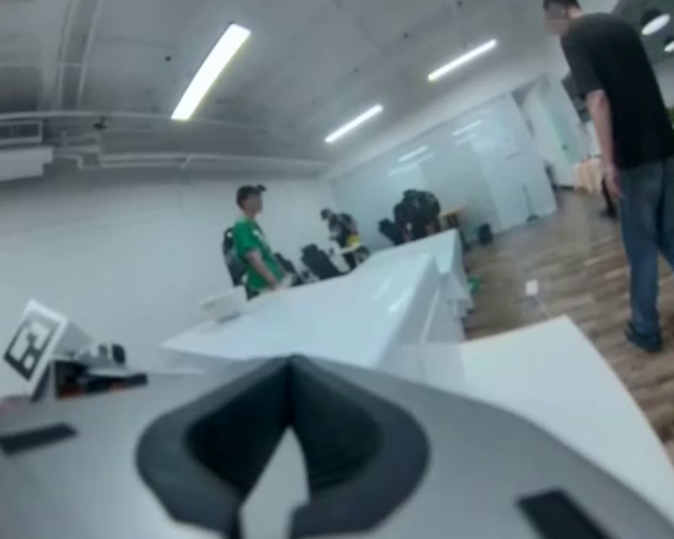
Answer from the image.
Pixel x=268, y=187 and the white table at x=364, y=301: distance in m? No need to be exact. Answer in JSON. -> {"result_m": 4.7}
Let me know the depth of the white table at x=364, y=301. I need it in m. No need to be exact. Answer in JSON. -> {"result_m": 0.3}
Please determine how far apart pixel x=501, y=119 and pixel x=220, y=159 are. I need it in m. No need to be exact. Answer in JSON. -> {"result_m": 5.1}
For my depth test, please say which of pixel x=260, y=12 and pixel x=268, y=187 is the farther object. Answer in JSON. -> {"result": "pixel x=268, y=187"}
